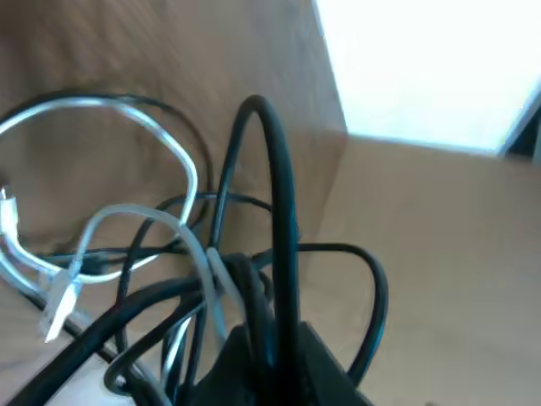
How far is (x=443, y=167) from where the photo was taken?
2.890ft

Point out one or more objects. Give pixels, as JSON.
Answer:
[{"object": "white cable", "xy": [85, 244]}]

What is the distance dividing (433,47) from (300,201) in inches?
14.05

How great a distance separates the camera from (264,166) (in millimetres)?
552

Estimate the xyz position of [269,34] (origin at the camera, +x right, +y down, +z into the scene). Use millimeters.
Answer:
(-1, -217, 471)

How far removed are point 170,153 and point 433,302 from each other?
68.3 centimetres

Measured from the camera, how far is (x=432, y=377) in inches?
29.67

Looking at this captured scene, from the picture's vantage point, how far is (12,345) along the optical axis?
0.24 metres

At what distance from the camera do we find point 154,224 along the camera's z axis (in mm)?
333

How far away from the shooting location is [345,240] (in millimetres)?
899

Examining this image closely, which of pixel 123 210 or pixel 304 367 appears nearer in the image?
pixel 304 367

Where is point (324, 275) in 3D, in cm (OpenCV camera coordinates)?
(12.8, 17.6, 89.0)

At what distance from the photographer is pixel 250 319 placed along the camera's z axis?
0.270 ft

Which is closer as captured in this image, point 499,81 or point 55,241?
point 55,241

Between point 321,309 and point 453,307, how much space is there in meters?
0.28

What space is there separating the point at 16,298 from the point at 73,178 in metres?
0.09

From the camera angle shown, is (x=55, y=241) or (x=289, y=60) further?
(x=289, y=60)

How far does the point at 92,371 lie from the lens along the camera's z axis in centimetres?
31.1
